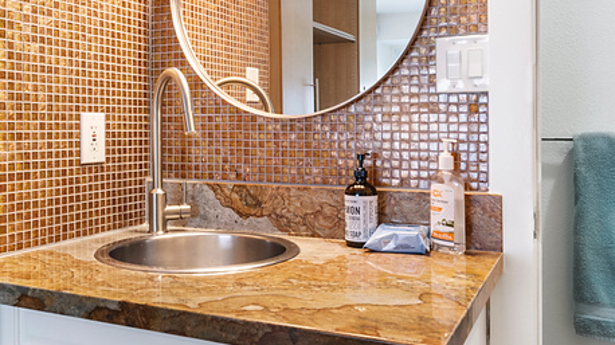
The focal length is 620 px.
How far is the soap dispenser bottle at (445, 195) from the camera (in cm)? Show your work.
Edge pixels: (445, 138), (448, 252)
Real span ≈ 23.5 cm
Span in pixels = √((448 − 445)² + (252 − 138)²) = 114 px
Distance from the camera = focal length × real span / span in pixels = 620 × 23.5 / 114 = 127.8 cm
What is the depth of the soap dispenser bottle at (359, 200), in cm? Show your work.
Edge pixels: (359, 154), (362, 247)
Real span ≈ 20.4 cm
Span in pixels = √((362 − 359)² + (247 − 154)²) = 93 px
Distance from the camera = focal length × real span / span in pixels = 620 × 20.4 / 93 = 136.0 cm
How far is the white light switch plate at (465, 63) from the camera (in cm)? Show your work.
Edge pixels: (462, 35), (462, 92)
Real span ≈ 12.4 cm
Span in pixels = 92 − 35 = 57 px
Distance from the camera = focal length × real span / span in pixels = 620 × 12.4 / 57 = 134.9 cm
